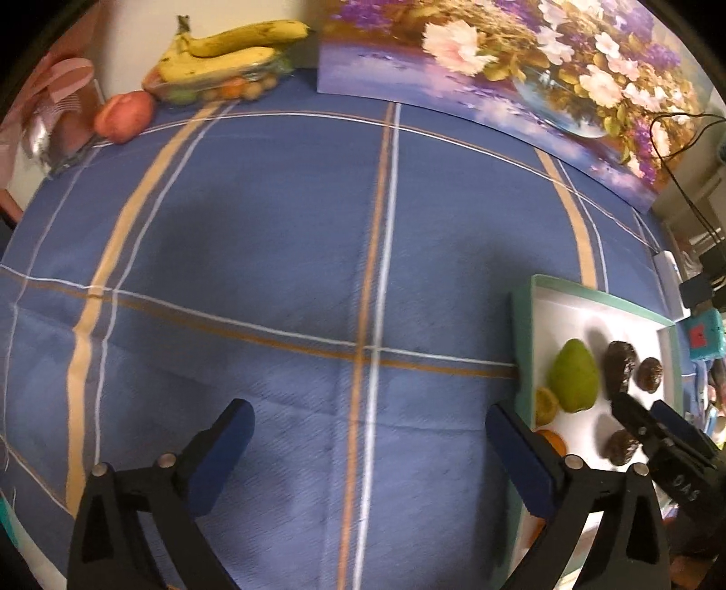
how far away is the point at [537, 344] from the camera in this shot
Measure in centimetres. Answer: 18.2 cm
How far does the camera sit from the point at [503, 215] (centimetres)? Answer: 21.4 cm
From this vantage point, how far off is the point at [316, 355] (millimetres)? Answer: 162 mm
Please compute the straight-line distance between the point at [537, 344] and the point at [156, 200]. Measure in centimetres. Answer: 34.2 cm
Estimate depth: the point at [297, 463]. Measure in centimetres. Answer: 14.1 cm
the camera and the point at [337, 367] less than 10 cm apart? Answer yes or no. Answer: no
